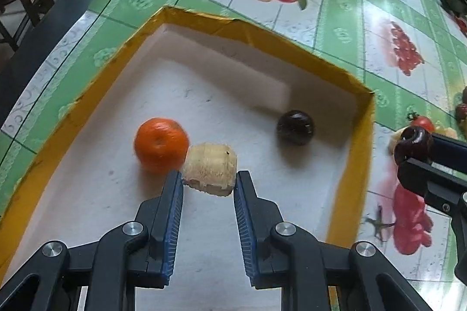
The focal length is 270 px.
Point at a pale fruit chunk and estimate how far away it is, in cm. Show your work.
Pixel: (209, 170)
Endpoints: (183, 165), (236, 171)
Span in pixels = √((236 - 183)² + (171 - 165)²) = 53 px
Actual span ≈ 2.3 cm
Distance from the camera = focal length · actual span / span in pixels = 270 · 2.3 / 53 = 11.7 cm
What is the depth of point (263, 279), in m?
0.065
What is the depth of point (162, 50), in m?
0.220
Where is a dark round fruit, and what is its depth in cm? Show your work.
Pixel: (295, 125)
Endpoints: (290, 142), (302, 111)
Span in pixels = √((302 - 290)² + (142 - 111)²) = 33 px
Actual span ≈ 2.4 cm
Distance from the camera = focal length · actual span / span in pixels = 270 · 2.4 / 33 = 19.6 cm
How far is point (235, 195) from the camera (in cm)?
10.8
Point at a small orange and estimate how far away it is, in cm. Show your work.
Pixel: (160, 144)
Endpoints: (153, 172), (168, 118)
Span in pixels = √((168 - 153)² + (172 - 118)²) = 56 px
Actual span ≈ 3.5 cm
Distance from the camera = focal length · actual span / span in pixels = 270 · 3.5 / 56 = 16.9 cm
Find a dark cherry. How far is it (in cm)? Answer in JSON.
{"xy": [416, 140], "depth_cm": 11.5}
